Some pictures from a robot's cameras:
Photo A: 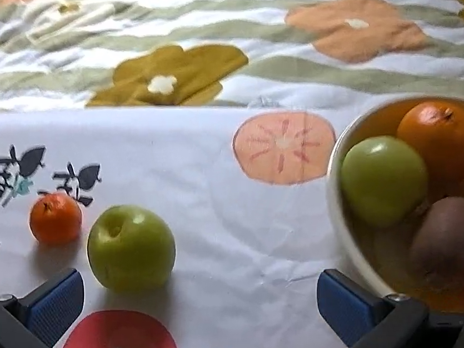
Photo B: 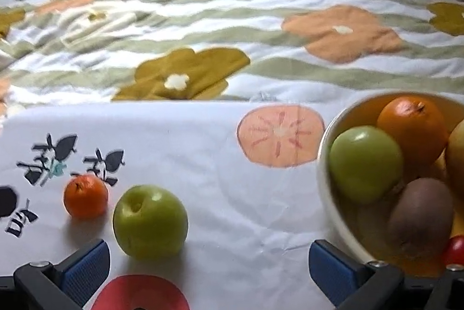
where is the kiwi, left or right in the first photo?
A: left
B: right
B
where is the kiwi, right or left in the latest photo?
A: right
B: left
A
